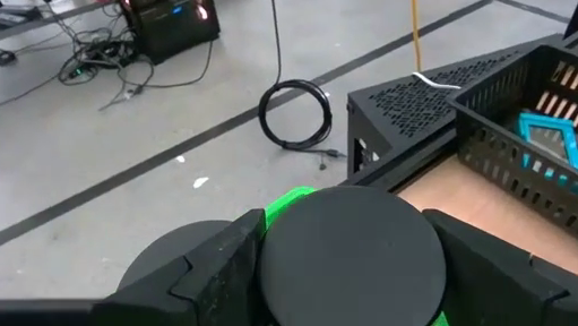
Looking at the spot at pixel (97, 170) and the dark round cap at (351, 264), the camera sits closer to the dark round cap at (351, 264).
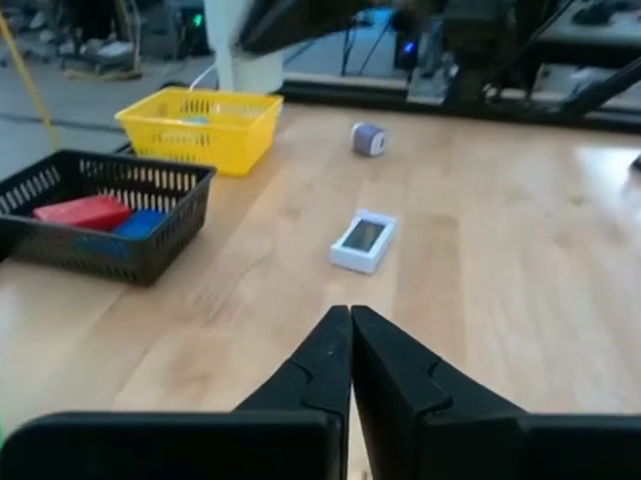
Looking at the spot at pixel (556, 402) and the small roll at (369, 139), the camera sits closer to the spot at pixel (556, 402).
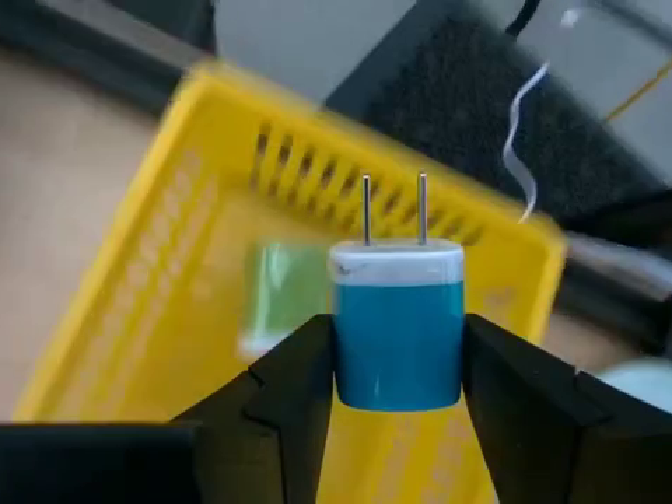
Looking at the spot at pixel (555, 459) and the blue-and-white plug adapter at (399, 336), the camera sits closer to the spot at pixel (555, 459).
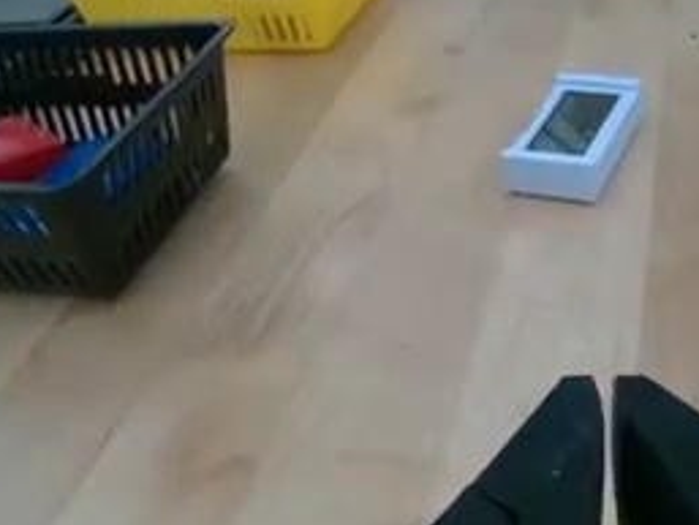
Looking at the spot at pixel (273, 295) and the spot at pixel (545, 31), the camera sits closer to the spot at pixel (273, 295).
